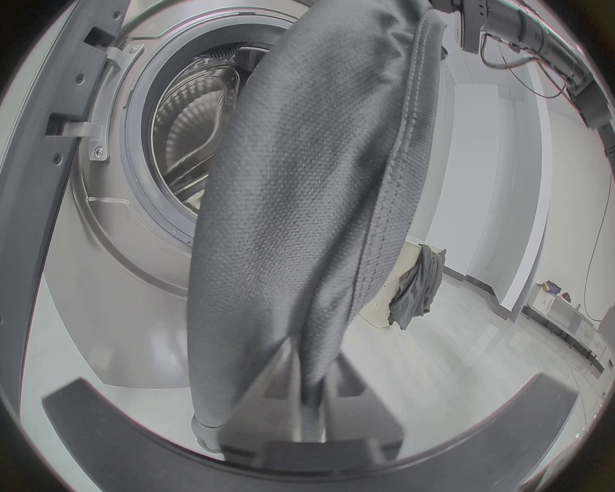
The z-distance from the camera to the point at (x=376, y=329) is 597 millimeters.
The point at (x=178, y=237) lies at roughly 154 millimeters from the camera.
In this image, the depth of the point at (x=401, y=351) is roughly 490 millimeters.
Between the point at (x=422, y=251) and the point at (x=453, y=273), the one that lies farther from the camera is the point at (x=453, y=273).
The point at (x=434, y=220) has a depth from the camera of 1938 millimeters.
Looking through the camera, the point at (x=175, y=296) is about 164 millimeters away.
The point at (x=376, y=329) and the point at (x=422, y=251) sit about 349 millimeters from each other.
